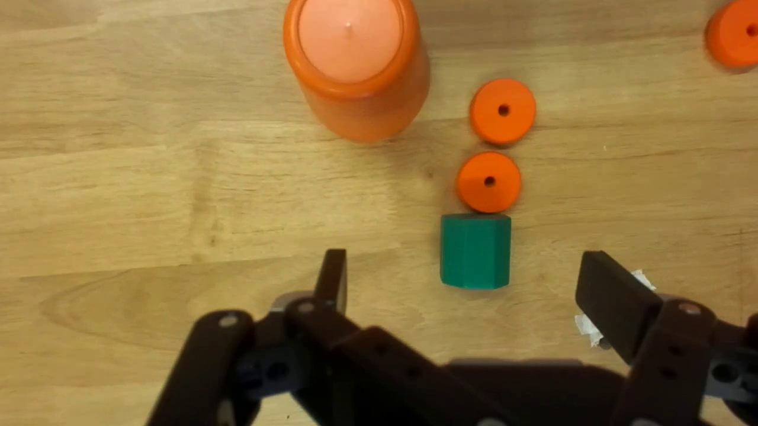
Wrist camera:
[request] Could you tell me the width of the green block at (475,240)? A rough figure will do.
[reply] 4 cm
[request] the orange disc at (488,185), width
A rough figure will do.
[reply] 4 cm
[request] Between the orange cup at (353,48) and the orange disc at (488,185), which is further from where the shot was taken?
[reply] the orange disc
